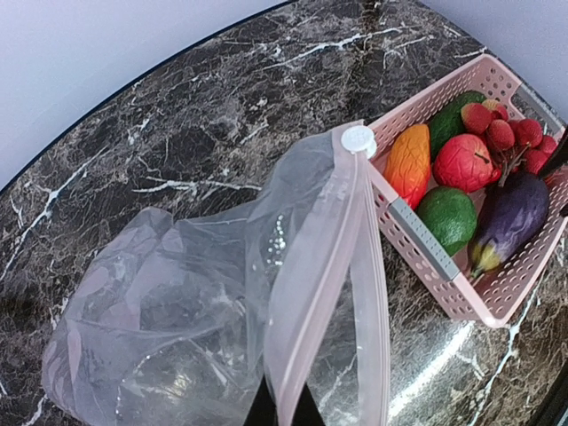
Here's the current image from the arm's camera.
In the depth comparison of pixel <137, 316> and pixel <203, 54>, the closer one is pixel <137, 316>.
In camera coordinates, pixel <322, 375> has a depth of 26 cm.
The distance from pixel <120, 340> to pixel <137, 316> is 3 cm.
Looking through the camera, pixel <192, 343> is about 25 cm away.
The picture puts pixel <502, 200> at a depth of 26 cm.
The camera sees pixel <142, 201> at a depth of 33 cm.
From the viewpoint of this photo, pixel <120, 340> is 24 cm away.
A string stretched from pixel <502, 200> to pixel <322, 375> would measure 25 cm.
